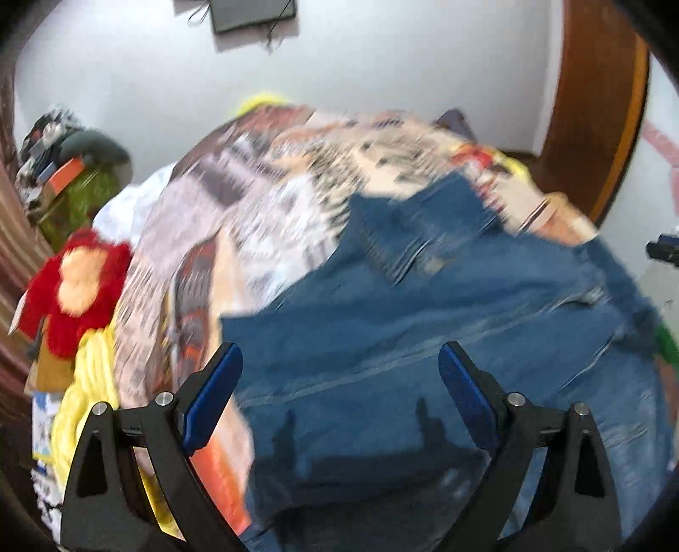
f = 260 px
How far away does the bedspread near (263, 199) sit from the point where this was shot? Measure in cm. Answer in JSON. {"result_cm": 40.5}
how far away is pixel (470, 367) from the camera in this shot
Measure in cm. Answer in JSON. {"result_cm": 8.6}
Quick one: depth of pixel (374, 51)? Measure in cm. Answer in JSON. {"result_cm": 101.2}
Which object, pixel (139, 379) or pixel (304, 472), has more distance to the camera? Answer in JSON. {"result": "pixel (139, 379)"}
